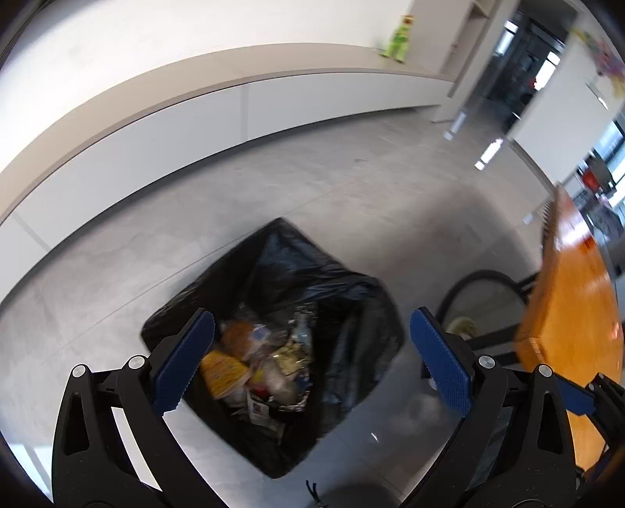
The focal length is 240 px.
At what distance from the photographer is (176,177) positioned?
27.44 inches

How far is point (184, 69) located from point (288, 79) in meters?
0.283

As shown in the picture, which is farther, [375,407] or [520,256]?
[520,256]

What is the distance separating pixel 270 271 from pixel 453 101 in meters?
1.565

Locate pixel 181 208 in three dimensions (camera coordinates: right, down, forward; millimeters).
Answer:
(-405, -127, 650)

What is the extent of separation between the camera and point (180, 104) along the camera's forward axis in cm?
37.6

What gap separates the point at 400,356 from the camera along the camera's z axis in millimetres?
570

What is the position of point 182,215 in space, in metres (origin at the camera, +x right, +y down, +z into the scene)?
(-0.391, -0.101, 0.641)

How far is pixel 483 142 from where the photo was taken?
1.418 m

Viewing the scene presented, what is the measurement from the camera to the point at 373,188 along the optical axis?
2.739 feet

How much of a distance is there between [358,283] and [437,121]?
1493 millimetres

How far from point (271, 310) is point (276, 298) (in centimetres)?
4.1

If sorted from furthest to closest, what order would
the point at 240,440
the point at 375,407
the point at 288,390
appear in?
the point at 375,407
the point at 288,390
the point at 240,440

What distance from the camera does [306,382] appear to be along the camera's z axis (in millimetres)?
449

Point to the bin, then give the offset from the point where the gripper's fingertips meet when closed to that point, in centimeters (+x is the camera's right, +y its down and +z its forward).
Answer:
[344, 352], offset (4.5, 11.6, 19.9)

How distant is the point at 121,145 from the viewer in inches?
13.55

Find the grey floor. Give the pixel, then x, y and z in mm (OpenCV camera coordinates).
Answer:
[352, 188], at (134, -214, 815)

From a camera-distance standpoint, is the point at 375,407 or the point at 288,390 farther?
the point at 375,407

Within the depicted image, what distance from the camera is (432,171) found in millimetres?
984

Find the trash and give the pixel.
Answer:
(254,364)
